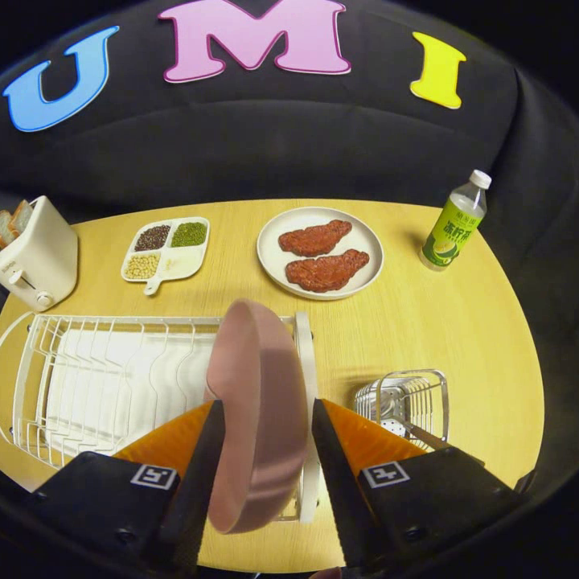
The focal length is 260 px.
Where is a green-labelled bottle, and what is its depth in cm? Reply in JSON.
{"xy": [463, 211], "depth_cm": 27.5}
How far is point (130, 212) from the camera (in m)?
0.554
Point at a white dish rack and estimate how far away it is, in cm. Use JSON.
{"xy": [113, 368], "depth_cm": 30.3}
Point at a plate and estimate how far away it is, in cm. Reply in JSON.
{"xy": [299, 218], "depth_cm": 43.4}
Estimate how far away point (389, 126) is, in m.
0.401
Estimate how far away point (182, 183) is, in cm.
50.8
